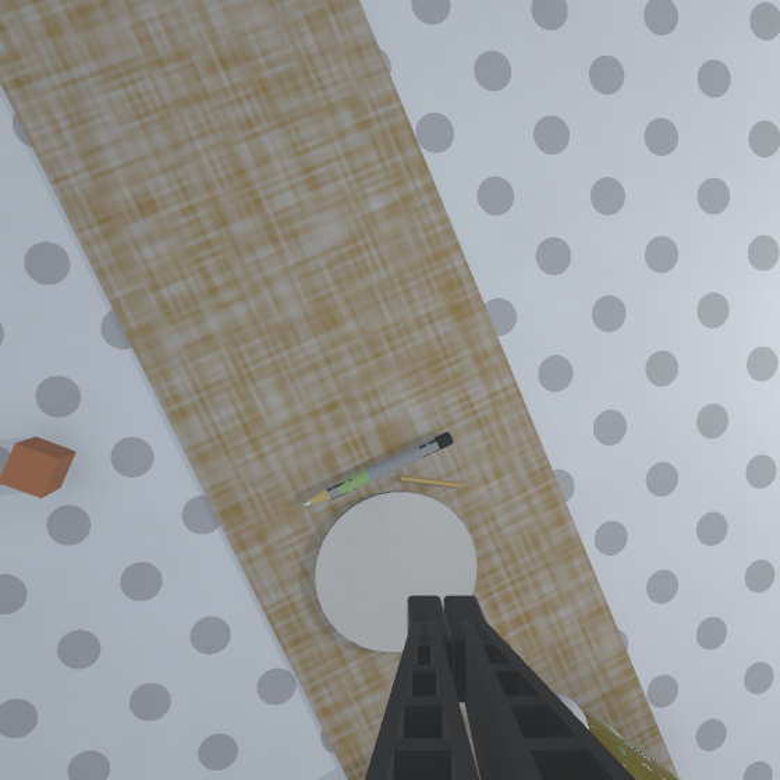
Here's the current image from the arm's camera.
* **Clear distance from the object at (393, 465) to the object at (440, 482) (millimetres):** 5 mm
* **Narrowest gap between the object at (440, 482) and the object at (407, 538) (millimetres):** 6 mm
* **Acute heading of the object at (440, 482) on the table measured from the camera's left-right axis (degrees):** 9 deg
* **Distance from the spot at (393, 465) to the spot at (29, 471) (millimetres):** 196 mm
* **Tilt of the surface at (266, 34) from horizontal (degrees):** 0 deg
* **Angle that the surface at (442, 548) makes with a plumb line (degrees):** 90 deg
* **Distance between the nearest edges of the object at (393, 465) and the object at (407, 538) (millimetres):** 9 mm
